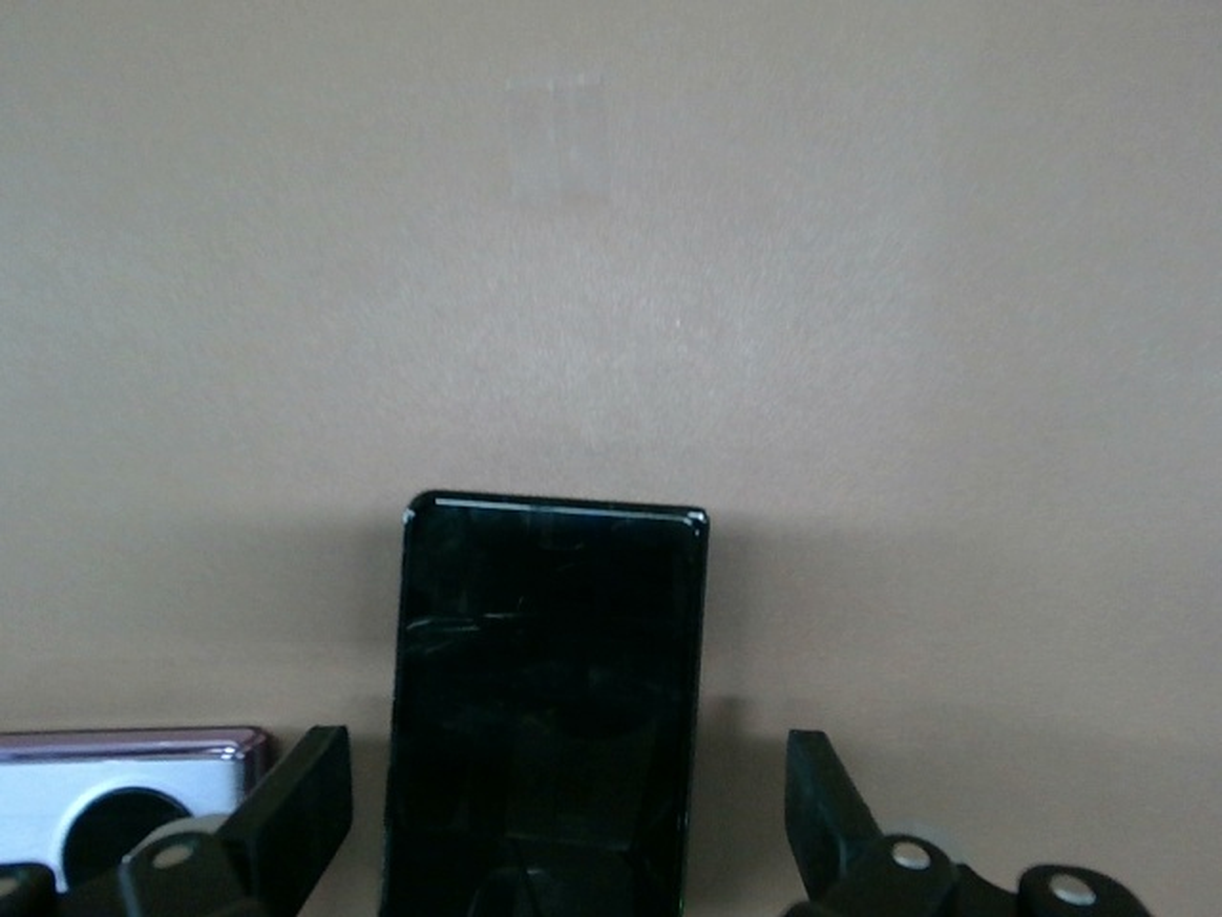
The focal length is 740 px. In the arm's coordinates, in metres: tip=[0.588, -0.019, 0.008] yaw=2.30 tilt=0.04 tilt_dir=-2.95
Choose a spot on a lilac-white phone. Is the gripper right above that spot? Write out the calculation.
Lilac-white phone: pixel (115, 791)
Spot straight below the gripper: (570, 746)
Offset right in the picture ≈ -0.103 m
Offset up in the picture ≈ -0.009 m
Picture right, in the arm's axes = (cos(yaw), sin(yaw)) = (cos(2.30), sin(2.30)) = (-0.666, 0.746)
Picture up, in the arm's axes = (-sin(yaw), cos(yaw)) = (-0.746, -0.666)
Move = offset right × picture right + offset up × picture up = -0.103 × (-0.666, 0.746) + (-0.009) × (-0.746, -0.666) = (0.075, -0.071) m
Target = tip + move = (0.588, -0.019) + (0.075, -0.071) = (0.663, -0.090) m
Distance to move = √(0.075² + (-0.071)²) = 0.103 m
Lined up (within 0.02 m)? 0.103 ≥ 0.02, so no
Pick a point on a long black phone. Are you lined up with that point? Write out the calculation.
Long black phone: pixel (548, 698)
Spot straight below the gripper: (570, 746)
Offset right in the picture ≈ -0.004 m
Offset up in the picture ≈ 0.012 m
Picture right, in the arm's axes = (cos(yaw), sin(yaw)) = (cos(2.30), sin(2.30)) = (-0.666, 0.746)
Picture up, in the arm's axes = (-sin(yaw), cos(yaw)) = (-0.746, -0.666)
Move = offset right × picture right + offset up × picture up = -0.004 × (-0.666, 0.746) + 0.012 × (-0.746, -0.666) = (-0.006, -0.011) m
Target = tip + move = (0.588, -0.019) + (-0.006, -0.011) = (0.582, -0.030) m
Distance to move = √((-0.006)² + (-0.011)²) = 0.013 m
Lined up (within 0.02 m)? 0.013 < 0.02, so yes
